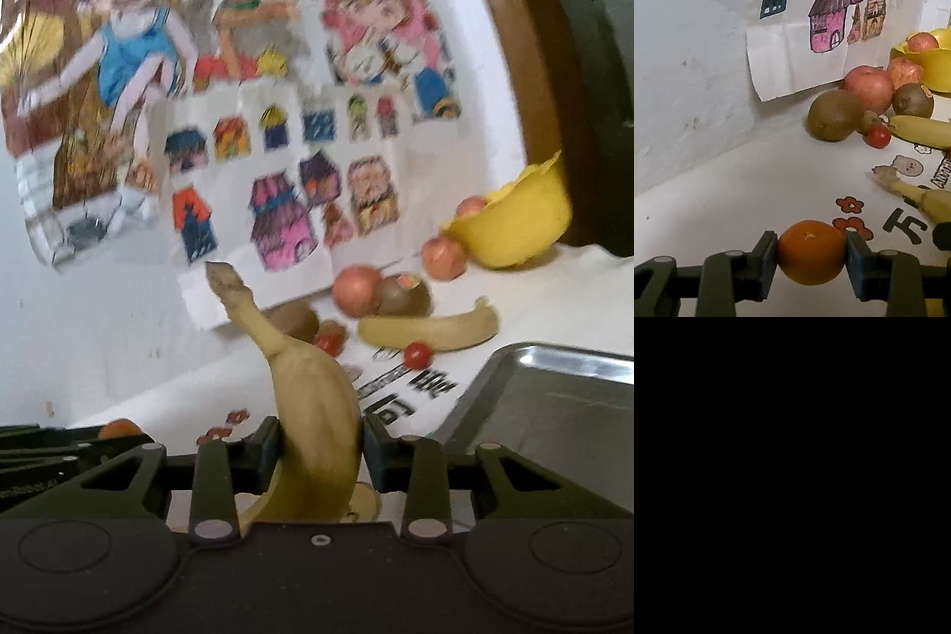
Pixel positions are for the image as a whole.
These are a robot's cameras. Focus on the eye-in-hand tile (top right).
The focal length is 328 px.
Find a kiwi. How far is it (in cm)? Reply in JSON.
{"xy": [834, 115], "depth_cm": 32.2}
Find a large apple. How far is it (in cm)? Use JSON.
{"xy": [868, 87], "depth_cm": 39.4}
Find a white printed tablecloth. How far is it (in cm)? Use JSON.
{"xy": [729, 188], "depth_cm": 24.4}
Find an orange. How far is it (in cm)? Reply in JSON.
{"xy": [810, 258], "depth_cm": 13.4}
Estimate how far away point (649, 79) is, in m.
0.196
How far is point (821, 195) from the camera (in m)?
0.258
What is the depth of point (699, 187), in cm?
23.8
